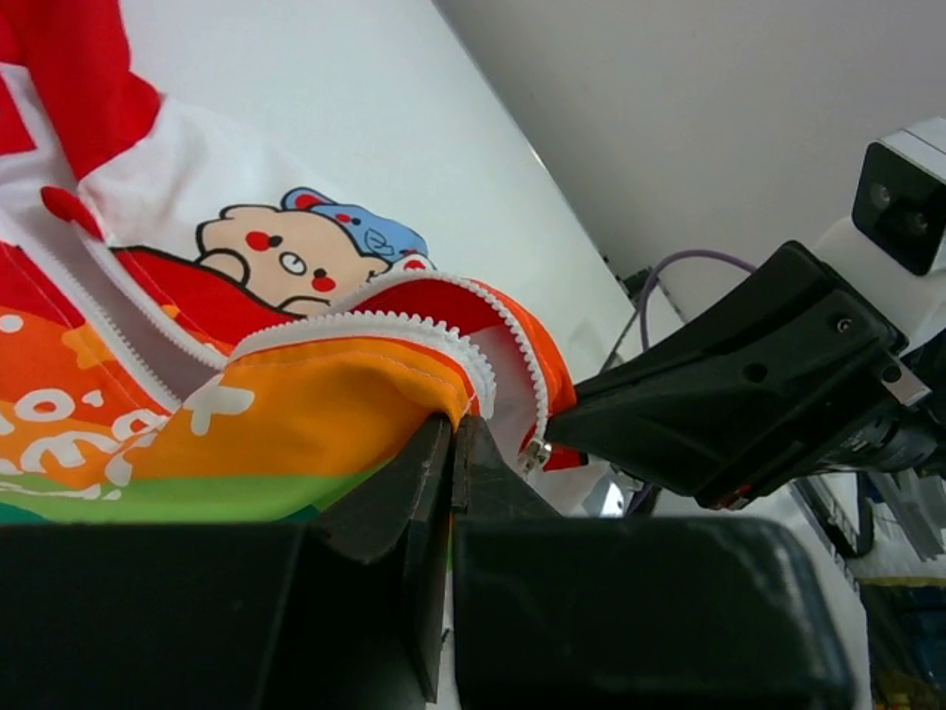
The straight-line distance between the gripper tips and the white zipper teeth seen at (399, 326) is 3 cm.
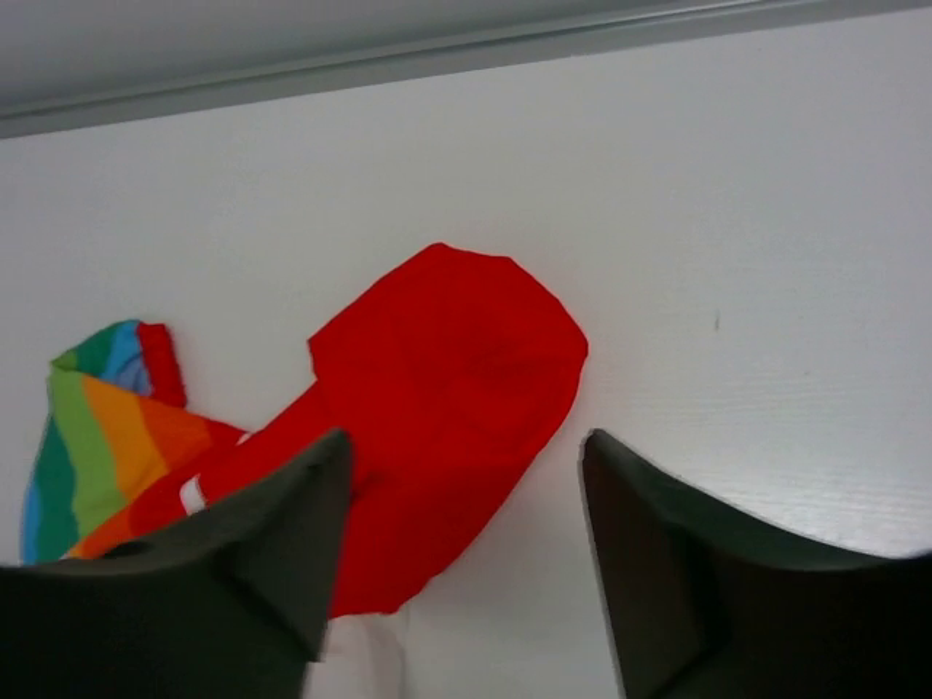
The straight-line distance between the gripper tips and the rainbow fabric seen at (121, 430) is 36 cm.
